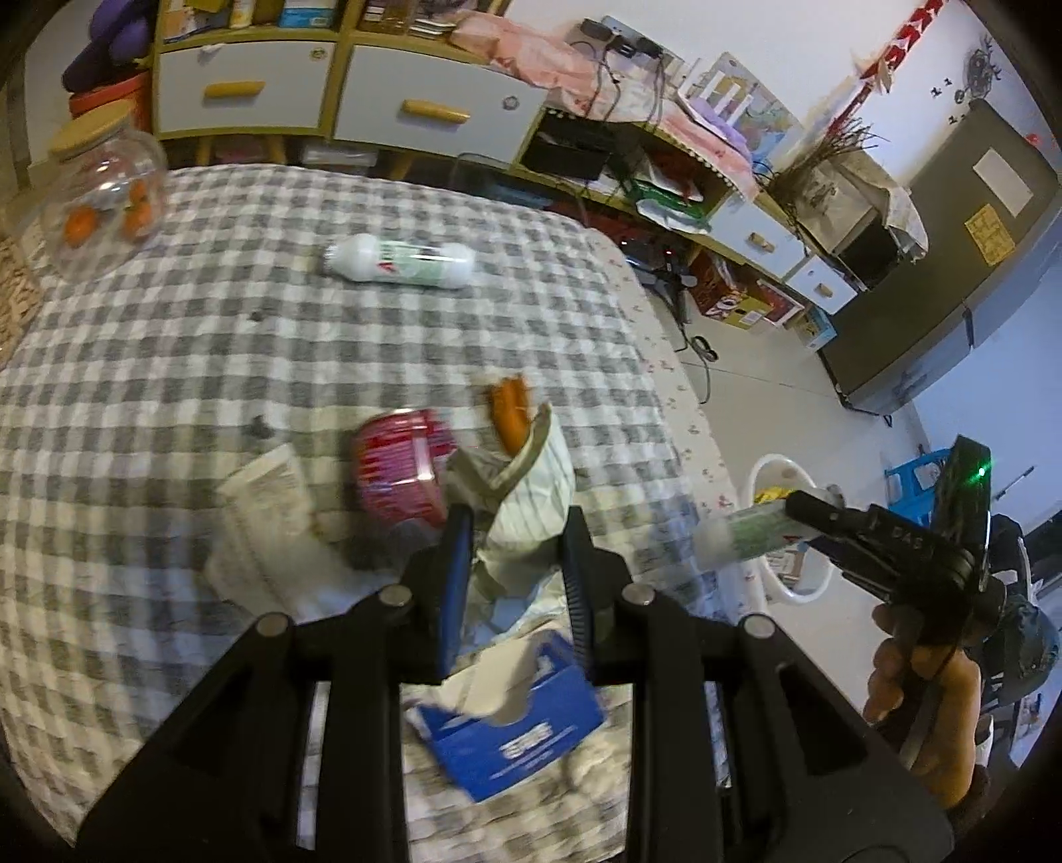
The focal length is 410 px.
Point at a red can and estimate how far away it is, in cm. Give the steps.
Position in the image: (399, 465)
Opposite edges: (403, 409), (403, 522)
Apparent size = 522 - 409 = 113 px
Real size ≈ 5.7 cm
Depth = focal length * real size / apparent size = 410 * 5.7 / 113 = 20.7 cm
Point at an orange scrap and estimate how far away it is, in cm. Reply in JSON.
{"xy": [508, 415], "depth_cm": 27.2}
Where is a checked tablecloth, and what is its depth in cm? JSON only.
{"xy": [166, 346], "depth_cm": 19.8}
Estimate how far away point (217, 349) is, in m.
0.215
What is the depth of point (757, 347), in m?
1.277
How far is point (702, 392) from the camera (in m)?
0.969
